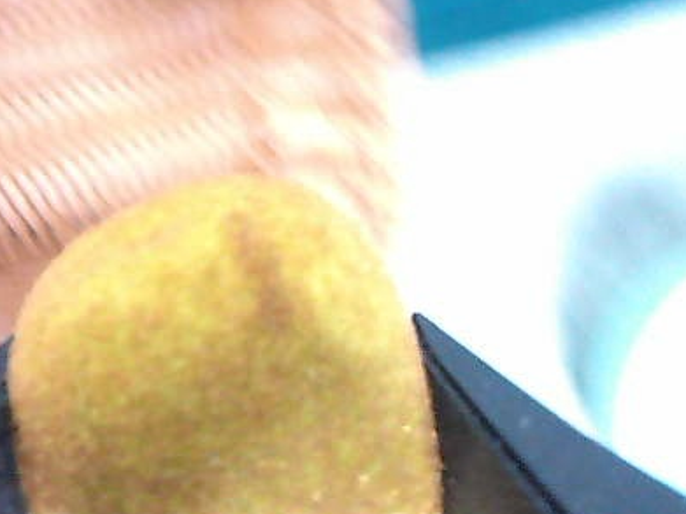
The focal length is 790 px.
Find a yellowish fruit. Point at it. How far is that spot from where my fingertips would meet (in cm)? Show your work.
Where the fingertips would meet: pixel (239, 339), depth ≈ 12.3 cm
Yellowish fruit: pixel (220, 376), depth ≈ 8.7 cm
Forward = object depth − fingertip depth = 8.7 − 12.3 = -3.6 cm
Right of the fingertips ≈ -0.2 cm
Down from the fingertips ≈ -0.5 cm
Total distance = √(forward² + right² + down²) = √((-3.6)² + (-0.2)² + (-0.5)²) = 3.6 cm
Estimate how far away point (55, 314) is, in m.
0.091
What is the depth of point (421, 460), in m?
0.093
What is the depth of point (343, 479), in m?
0.088
